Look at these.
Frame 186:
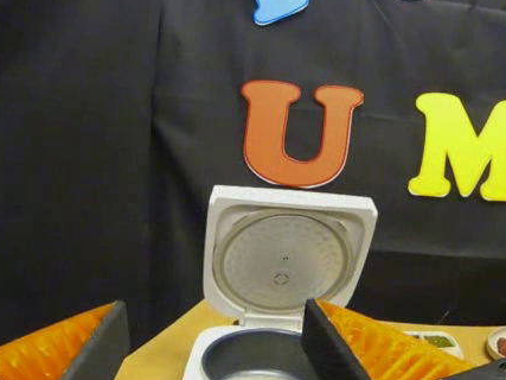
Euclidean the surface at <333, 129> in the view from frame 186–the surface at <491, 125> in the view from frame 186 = 16.2 inches
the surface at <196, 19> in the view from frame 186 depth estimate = 37.2 inches
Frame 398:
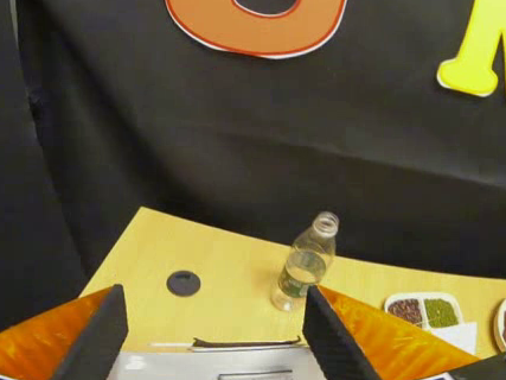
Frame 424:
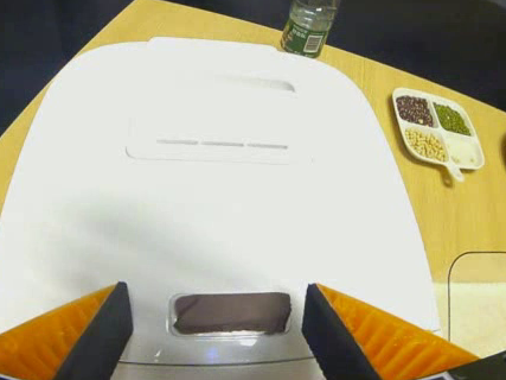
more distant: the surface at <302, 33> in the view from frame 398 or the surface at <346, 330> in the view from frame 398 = the surface at <302, 33> in the view from frame 398
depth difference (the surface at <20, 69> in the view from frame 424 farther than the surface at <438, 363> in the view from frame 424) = 21.3 inches
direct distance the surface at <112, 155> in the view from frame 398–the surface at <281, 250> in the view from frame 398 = 14.5 inches
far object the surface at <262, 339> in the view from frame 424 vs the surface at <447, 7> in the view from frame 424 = the surface at <447, 7> in the view from frame 424
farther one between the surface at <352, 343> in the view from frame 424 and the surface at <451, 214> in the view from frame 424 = the surface at <451, 214> in the view from frame 424
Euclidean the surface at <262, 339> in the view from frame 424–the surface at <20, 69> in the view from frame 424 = 30.1 inches
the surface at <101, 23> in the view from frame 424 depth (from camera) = 26.3 inches
